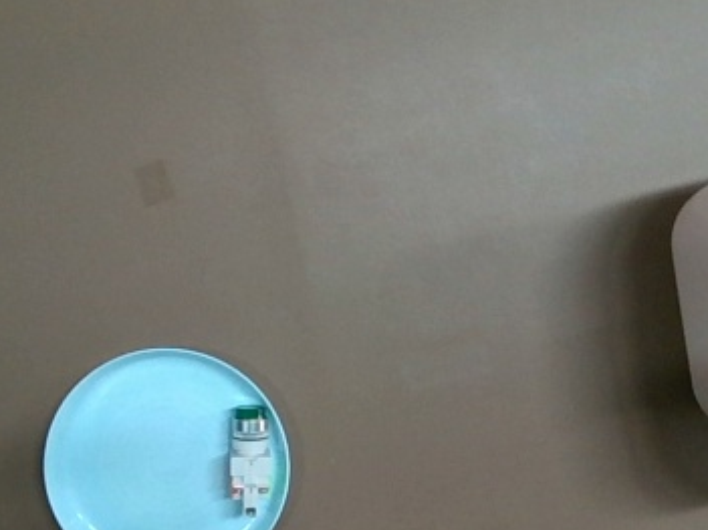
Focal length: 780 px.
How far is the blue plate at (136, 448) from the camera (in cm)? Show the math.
Real span ≈ 18.4 cm
Edges: (45, 467), (289, 467)
Apparent span = 289 - 45 = 244 px
Depth = focal length × real span / apparent span = 780 × 18.4 / 244 = 58.8 cm
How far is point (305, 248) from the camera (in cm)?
59.5
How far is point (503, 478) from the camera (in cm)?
62.2
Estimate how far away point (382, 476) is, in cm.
61.6
